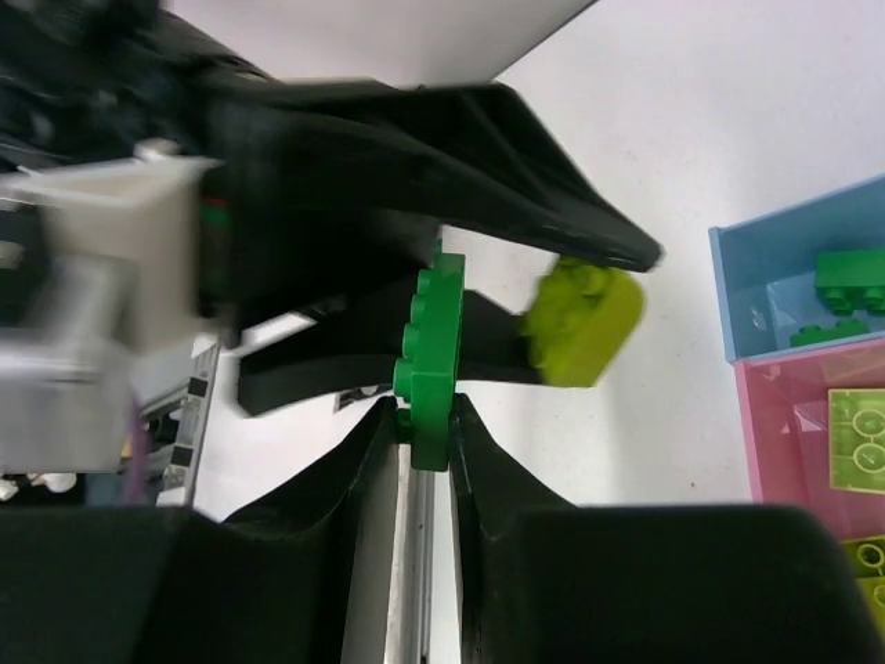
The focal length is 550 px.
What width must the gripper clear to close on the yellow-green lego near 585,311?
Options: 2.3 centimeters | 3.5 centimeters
3.5 centimeters
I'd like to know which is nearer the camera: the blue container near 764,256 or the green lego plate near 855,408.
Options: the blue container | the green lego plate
the green lego plate
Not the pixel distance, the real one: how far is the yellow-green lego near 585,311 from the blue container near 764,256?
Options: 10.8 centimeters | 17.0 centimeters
17.0 centimeters
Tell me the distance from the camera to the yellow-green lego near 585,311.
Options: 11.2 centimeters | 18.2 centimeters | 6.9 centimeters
18.2 centimeters
